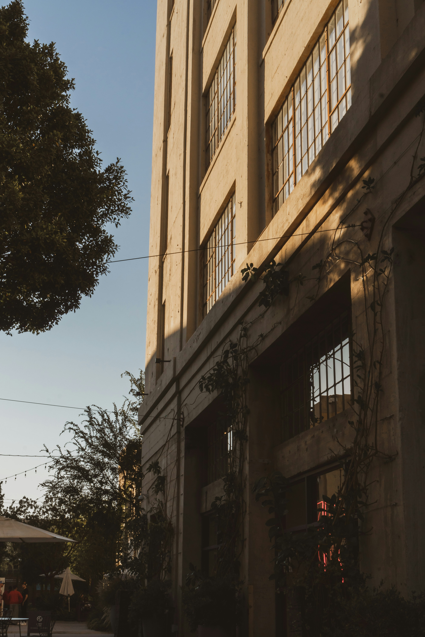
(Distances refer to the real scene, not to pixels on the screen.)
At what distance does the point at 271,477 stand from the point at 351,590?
3287 mm

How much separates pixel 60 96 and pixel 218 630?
1034 cm

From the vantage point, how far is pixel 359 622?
4.94 m

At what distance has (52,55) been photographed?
13.2 m

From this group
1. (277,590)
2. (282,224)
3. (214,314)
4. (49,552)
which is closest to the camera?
(277,590)

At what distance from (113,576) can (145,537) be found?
5.51 meters

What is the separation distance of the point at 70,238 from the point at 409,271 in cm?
822

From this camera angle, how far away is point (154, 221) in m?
21.1

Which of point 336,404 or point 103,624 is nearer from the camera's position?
point 336,404

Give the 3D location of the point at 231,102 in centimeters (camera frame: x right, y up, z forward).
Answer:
(41, 463, 1370)

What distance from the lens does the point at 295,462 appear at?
8758 mm

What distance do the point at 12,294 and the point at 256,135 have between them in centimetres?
554

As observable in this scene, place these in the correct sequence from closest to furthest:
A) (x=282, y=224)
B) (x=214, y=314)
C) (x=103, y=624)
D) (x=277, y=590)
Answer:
(x=277, y=590), (x=282, y=224), (x=214, y=314), (x=103, y=624)

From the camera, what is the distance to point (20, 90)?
12.5m

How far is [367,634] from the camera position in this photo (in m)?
4.81

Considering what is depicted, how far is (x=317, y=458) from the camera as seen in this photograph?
791 centimetres

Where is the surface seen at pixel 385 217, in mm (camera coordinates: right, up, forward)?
(1692, 987, 6230)

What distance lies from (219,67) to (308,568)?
1226cm

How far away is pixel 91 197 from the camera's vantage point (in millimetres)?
13164

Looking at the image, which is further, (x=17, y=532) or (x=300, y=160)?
(x=17, y=532)

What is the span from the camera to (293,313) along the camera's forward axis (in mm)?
8500

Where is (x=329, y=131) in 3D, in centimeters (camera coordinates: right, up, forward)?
(155, 247, 845)

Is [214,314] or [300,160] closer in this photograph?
[300,160]
